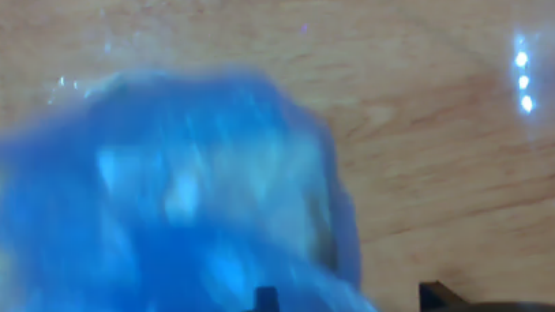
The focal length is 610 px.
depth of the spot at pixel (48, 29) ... 35 cm
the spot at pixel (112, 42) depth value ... 35 cm
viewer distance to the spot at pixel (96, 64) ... 35 cm
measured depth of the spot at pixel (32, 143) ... 33 cm
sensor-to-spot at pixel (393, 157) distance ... 37 cm
